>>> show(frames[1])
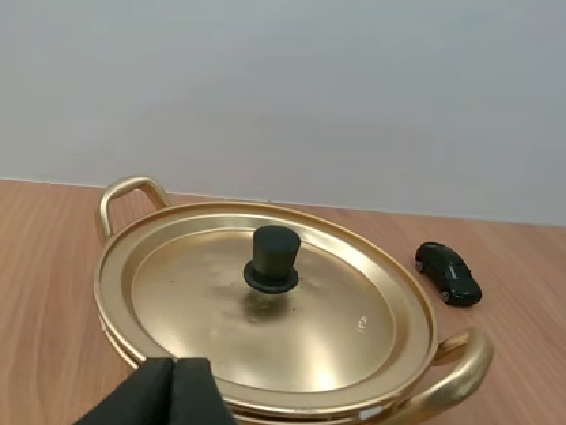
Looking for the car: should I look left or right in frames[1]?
Right.

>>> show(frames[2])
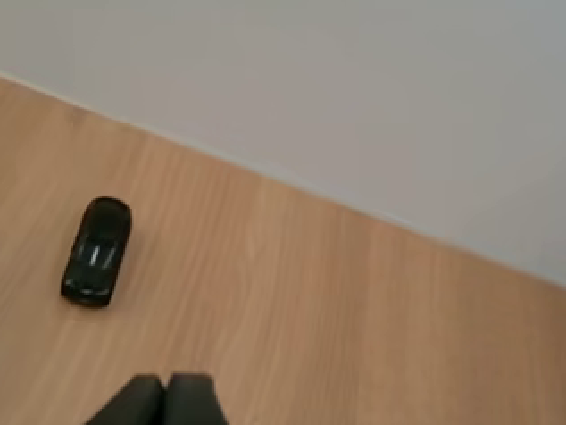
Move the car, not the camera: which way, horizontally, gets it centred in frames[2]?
Right.

